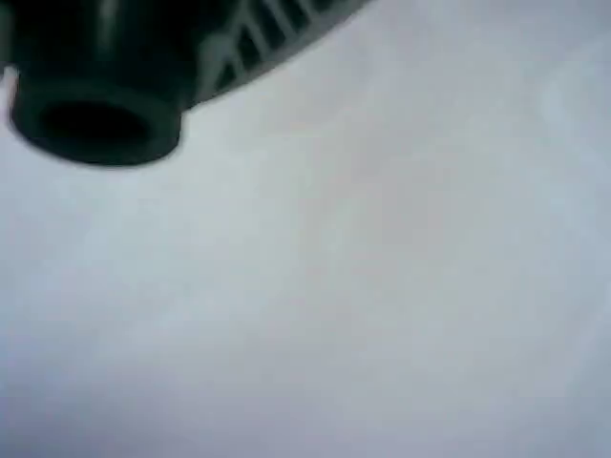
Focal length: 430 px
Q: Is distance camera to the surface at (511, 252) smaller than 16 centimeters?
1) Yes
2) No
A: 2
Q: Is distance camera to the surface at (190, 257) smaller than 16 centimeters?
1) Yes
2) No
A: 2
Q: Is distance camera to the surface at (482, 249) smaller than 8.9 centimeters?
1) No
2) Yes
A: 1
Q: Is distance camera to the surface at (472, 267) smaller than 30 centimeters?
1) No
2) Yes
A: 2
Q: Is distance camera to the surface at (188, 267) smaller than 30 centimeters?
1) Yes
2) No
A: 1
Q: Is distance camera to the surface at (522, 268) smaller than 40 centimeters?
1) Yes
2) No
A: 1
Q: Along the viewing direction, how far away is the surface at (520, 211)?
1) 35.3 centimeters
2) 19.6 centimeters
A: 2
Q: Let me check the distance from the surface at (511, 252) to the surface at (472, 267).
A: 1.9 centimeters
